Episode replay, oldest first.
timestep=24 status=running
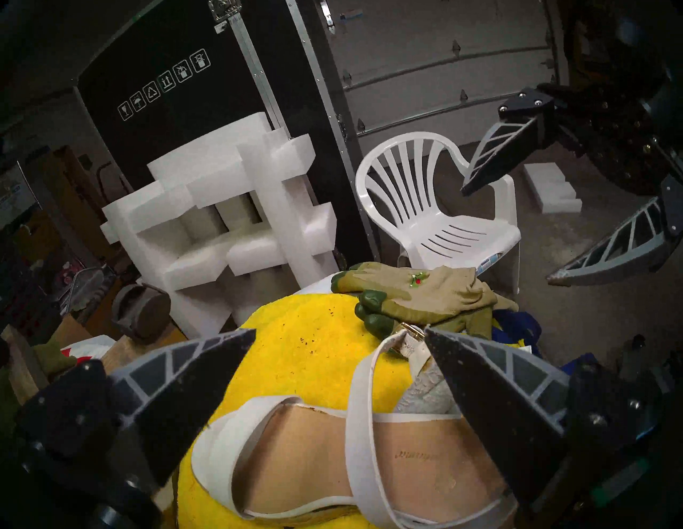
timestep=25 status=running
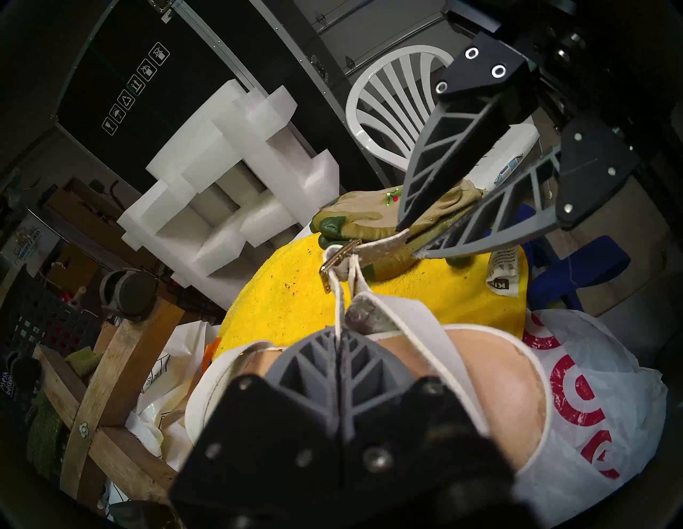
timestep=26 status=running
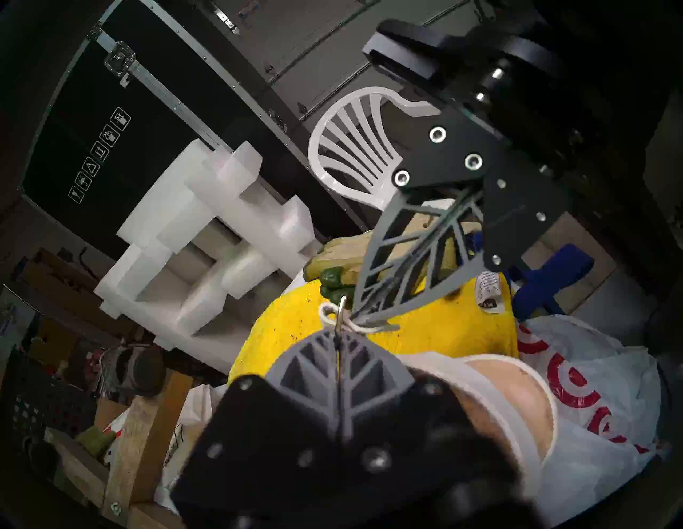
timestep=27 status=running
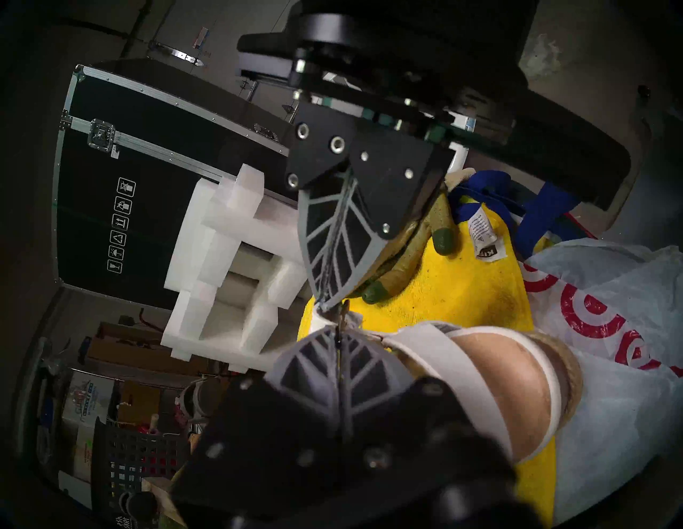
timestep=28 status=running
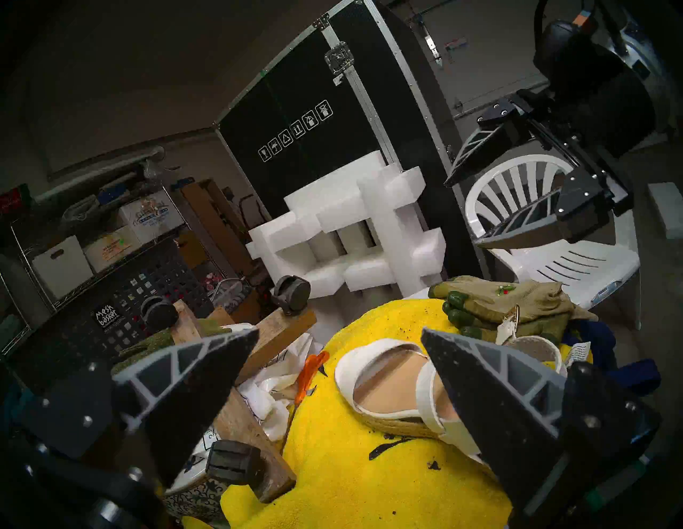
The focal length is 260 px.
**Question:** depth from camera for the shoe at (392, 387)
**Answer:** Roughly 25.1 cm

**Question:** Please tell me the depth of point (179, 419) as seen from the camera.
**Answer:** Roughly 6.4 cm

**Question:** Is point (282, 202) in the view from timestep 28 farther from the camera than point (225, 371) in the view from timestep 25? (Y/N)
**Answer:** Y

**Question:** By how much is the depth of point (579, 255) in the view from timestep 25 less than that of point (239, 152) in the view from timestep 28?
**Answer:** 126.4 cm

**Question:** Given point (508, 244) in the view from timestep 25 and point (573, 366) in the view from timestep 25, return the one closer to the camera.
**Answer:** Point (508, 244) in the view from timestep 25

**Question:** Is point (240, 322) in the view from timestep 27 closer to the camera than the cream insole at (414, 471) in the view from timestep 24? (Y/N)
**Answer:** N

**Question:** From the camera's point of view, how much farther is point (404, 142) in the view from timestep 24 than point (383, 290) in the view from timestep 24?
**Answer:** Roughly 80.7 cm

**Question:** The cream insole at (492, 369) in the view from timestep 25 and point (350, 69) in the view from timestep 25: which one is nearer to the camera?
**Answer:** The cream insole at (492, 369) in the view from timestep 25

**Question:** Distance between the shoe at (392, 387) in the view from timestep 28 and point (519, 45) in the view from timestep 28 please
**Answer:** Roughly 321.7 cm

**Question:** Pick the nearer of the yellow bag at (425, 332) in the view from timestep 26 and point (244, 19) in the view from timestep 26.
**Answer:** The yellow bag at (425, 332) in the view from timestep 26

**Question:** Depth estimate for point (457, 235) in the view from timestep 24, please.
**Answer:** Roughly 108.6 cm

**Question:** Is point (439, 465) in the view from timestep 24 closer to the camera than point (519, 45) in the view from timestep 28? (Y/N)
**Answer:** Y

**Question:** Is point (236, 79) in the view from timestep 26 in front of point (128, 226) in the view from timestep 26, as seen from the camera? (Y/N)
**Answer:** Y

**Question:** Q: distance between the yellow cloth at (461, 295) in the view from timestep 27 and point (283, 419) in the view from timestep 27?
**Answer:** Roughly 18.0 cm

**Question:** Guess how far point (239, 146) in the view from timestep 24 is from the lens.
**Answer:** Roughly 67.6 cm

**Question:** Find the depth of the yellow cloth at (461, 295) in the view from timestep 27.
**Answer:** Roughly 20.4 cm

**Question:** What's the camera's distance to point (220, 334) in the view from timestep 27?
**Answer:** Roughly 107.2 cm

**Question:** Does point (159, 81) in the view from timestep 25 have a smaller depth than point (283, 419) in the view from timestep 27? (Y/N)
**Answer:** N

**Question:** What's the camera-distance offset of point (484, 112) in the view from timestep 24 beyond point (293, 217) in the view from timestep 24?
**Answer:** Roughly 175.9 cm

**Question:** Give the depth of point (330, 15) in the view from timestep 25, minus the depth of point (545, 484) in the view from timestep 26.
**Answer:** 197.1 cm

